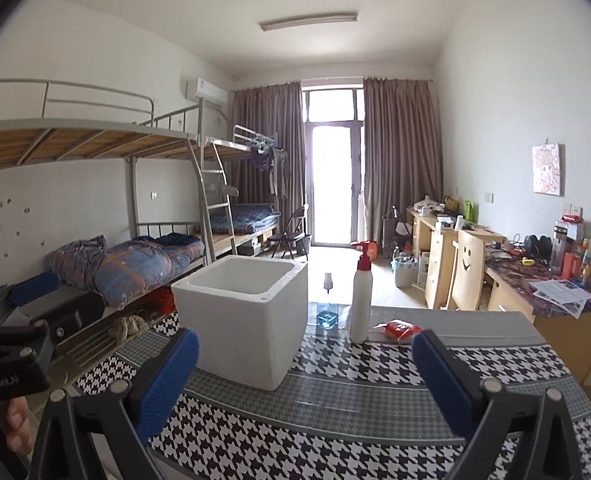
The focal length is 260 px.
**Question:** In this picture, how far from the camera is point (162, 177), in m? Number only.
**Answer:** 2.800

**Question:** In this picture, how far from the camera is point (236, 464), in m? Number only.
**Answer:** 0.213

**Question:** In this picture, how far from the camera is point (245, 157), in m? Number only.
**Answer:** 3.437

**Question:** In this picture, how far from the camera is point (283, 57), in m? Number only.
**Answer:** 3.299

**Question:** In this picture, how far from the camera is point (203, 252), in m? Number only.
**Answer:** 2.117

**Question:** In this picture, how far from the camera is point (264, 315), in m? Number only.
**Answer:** 0.314

